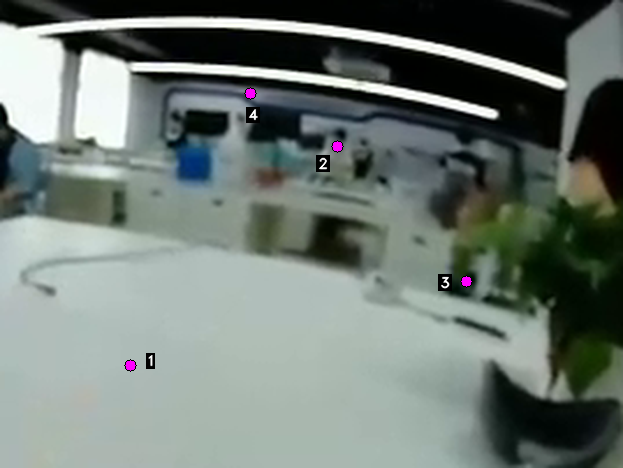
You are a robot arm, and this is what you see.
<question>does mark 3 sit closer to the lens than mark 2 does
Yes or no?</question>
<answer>Yes</answer>
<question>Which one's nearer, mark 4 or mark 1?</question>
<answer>Mark 1</answer>
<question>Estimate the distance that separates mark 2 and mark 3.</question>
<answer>~7.5 feet</answer>
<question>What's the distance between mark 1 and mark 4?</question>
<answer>~14.9 feet</answer>
